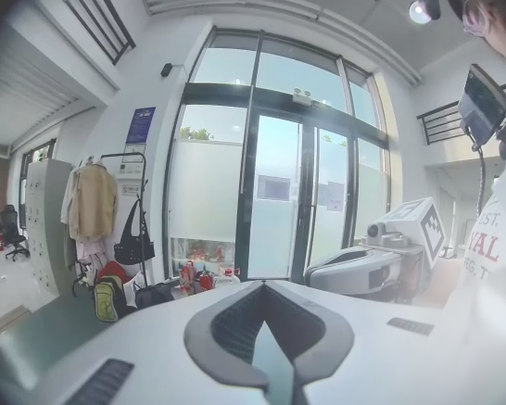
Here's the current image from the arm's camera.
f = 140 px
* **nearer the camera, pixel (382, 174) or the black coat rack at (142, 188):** the black coat rack at (142, 188)
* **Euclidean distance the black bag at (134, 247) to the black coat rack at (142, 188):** 1.8 feet
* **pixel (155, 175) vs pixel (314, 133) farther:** pixel (314, 133)
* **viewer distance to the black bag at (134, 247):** 3.5 feet
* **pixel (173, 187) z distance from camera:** 5.6 feet
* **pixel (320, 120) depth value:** 6.1 feet
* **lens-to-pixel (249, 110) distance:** 5.6 feet
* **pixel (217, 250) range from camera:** 5.8 feet
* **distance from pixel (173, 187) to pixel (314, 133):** 6.8 feet
